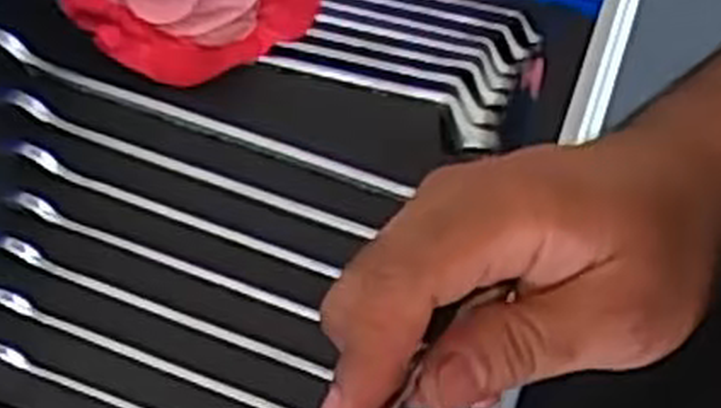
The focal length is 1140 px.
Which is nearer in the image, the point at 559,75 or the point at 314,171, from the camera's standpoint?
the point at 314,171

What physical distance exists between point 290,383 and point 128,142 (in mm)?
178

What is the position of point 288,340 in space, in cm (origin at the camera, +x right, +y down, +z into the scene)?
(-4.0, 7.5, 62.8)

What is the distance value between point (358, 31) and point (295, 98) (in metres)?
0.07

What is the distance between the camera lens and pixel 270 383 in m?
0.62

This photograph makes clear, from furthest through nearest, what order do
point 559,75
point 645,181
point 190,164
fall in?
1. point 559,75
2. point 190,164
3. point 645,181

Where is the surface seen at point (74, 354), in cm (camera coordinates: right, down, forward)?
(-15.6, 8.2, 61.5)

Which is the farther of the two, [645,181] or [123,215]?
[123,215]

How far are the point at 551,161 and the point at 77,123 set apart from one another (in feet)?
1.35

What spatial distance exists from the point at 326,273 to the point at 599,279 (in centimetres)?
34.8

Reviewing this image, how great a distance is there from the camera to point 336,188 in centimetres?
67.4

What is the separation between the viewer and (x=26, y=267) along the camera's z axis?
2.062 ft

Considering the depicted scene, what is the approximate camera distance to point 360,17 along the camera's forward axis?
29.21 inches

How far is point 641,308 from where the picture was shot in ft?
1.02

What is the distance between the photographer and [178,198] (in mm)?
665

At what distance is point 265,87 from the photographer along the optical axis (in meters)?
0.70

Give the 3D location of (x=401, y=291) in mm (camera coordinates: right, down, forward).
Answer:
(10, 22, 288)

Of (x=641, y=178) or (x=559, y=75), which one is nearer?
(x=641, y=178)

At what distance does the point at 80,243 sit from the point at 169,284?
0.06 meters

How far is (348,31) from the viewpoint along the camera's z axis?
735mm

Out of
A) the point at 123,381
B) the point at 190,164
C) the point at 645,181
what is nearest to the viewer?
the point at 645,181

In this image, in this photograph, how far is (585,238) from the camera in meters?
0.31

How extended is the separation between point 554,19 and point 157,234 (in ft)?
0.97
